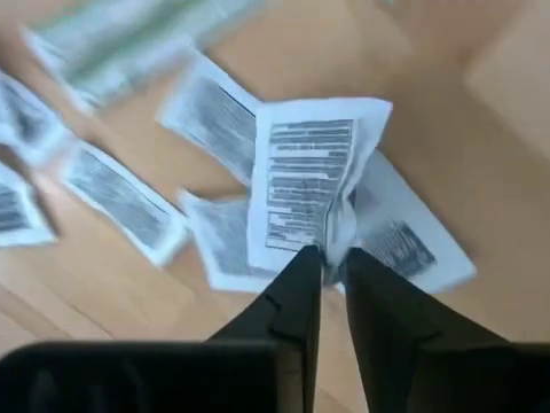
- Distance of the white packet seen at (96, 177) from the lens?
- 0.158 m
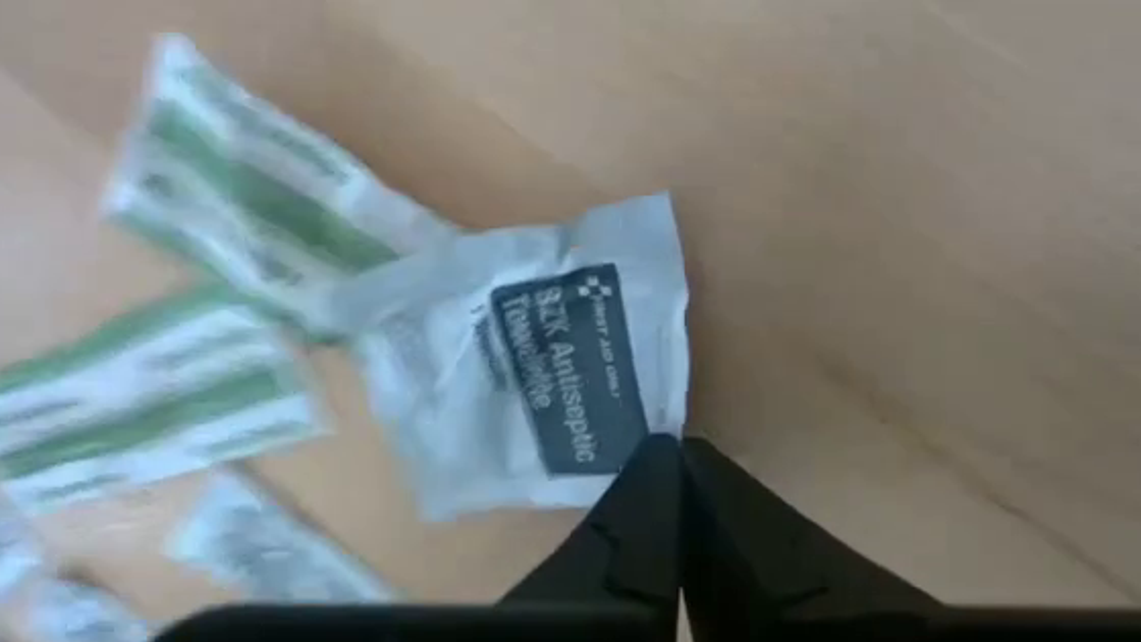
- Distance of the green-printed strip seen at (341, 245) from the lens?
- 0.111 m
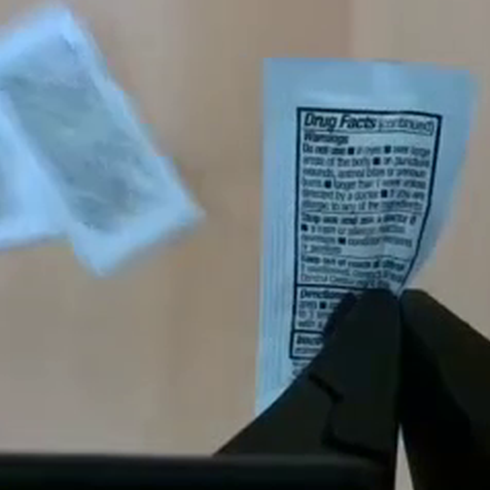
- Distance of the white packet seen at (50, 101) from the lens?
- 0.162 m
